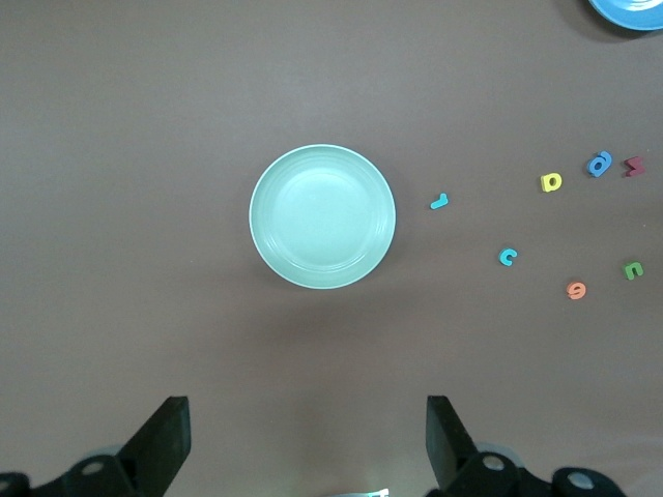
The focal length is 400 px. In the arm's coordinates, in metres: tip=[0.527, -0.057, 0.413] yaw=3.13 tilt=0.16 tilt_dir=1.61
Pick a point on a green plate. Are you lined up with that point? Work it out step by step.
Green plate: at (323, 209)
Where the gripper would land: (324, 226)
Error right in the picture: about 0.000 m
Error up in the picture: about 0.023 m
Picture right, in the arm's axes = (cos(yaw), sin(yaw)) = (cos(3.13), sin(3.13)) = (-1.000, 0.012)
Picture up, in the arm's axes = (-sin(yaw), cos(yaw)) = (-0.012, -1.000)
Move = error right * picture right + error up * picture up = 0.000 * (-1.000, 0.012) + 0.023 * (-0.012, -1.000) = (0.000, -0.023) m
Goal = tip + move = (0.527, -0.057) + (0.000, -0.023) = (0.527, -0.080) m
Length of the move = sqrt(0.000^2 + (-0.023)^2) = 0.023 m
Lined up (within 0.02 m)? 0.023 >= 0.02, so no
